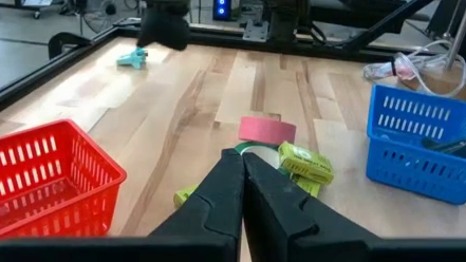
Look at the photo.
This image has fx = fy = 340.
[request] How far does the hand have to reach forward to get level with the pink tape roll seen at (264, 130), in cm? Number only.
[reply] 22.2
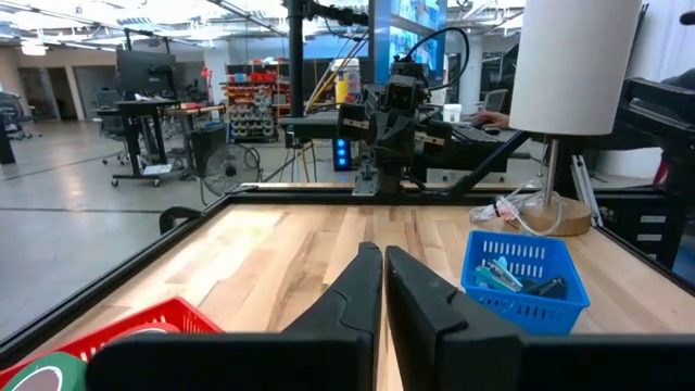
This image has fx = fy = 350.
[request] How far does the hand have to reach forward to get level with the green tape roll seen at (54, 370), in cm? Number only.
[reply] 10.4
